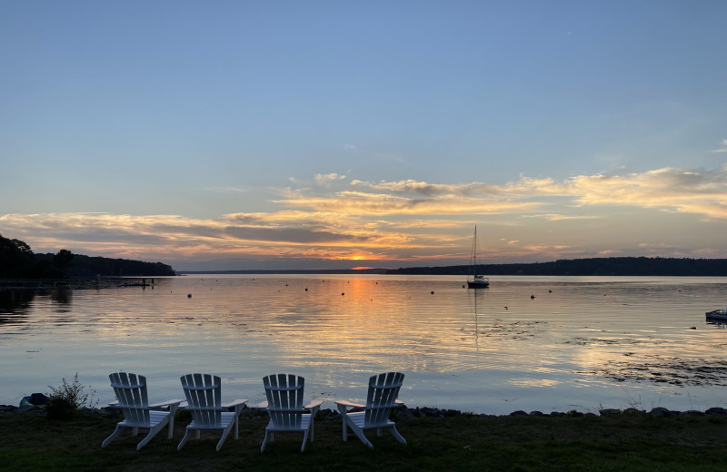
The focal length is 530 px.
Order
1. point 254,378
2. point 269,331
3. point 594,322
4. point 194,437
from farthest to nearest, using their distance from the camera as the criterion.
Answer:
point 594,322 > point 269,331 > point 254,378 > point 194,437

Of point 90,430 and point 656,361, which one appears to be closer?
point 90,430

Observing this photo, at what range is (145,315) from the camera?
4784 centimetres

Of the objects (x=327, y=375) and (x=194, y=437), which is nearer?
(x=194, y=437)

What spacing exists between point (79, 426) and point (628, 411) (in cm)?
1182

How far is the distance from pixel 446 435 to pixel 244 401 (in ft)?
12.3

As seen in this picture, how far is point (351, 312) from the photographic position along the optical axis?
53594 mm

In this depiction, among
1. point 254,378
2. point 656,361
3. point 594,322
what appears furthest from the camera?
point 594,322

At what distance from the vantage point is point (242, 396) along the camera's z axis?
51.9 feet

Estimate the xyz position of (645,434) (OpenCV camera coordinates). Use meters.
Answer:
(5.21, 3.67, 9.77)

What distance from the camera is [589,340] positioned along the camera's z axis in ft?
96.4

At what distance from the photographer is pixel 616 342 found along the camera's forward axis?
28.5 m

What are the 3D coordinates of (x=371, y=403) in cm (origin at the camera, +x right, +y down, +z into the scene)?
(13, 287, 906)

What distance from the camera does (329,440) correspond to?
936 centimetres

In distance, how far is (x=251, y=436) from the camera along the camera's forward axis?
9781 millimetres

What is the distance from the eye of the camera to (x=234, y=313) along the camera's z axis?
165 feet

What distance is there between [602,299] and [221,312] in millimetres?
51669

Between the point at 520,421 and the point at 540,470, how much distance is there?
3698mm

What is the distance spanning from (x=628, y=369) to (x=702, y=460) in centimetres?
1328

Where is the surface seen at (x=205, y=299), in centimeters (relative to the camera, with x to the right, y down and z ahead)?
(-2275, 924, 7631)

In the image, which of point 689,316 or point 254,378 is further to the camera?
point 689,316

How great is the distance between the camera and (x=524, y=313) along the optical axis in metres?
51.1

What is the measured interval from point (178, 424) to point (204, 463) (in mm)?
3001
